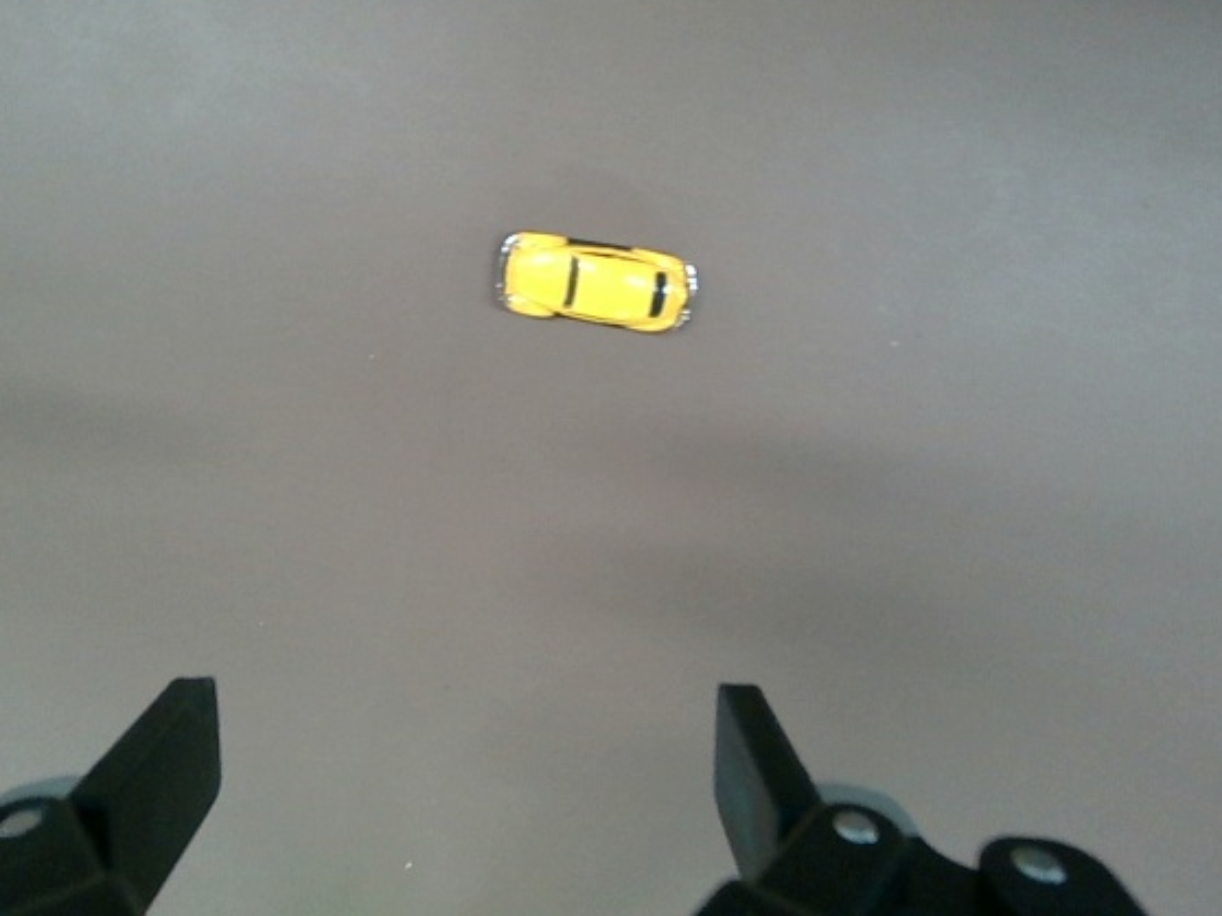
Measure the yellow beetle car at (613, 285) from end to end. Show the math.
Actual span ≈ 11.8 cm
Edge pixels: (499, 269), (696, 297)
Span in the image = √((696 - 499)² + (297 - 269)²) = 199 px
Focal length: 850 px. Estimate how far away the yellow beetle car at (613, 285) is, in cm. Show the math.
Distance = focal length × actual span / span in the image = 850 × 11.8 / 199 = 50.4 cm
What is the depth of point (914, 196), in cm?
50.0
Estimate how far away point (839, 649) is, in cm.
55.7
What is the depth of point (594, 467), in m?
0.533
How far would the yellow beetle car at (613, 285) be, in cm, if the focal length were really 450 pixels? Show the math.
Distance = focal length × actual span / span in the image = 450 × 11.8 / 199 = 26.7 cm
